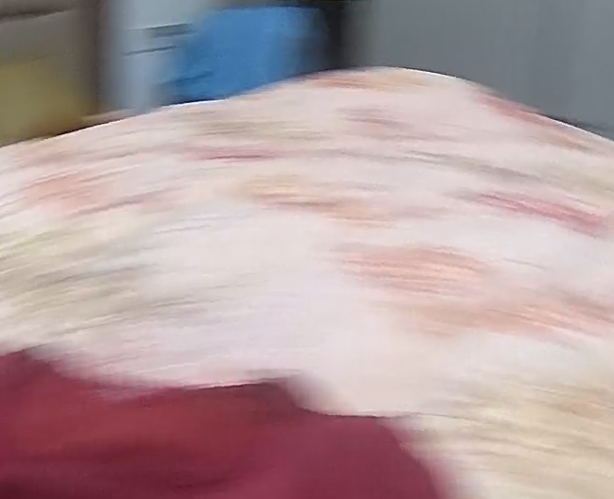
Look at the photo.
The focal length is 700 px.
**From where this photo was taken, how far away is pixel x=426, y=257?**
About 59.9 cm

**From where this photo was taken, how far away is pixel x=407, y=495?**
About 25.6 cm

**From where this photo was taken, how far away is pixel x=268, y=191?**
About 84.6 cm

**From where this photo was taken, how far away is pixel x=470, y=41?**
About 264.8 cm

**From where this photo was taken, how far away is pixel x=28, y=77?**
About 176.5 cm

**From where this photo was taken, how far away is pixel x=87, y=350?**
About 44.1 cm

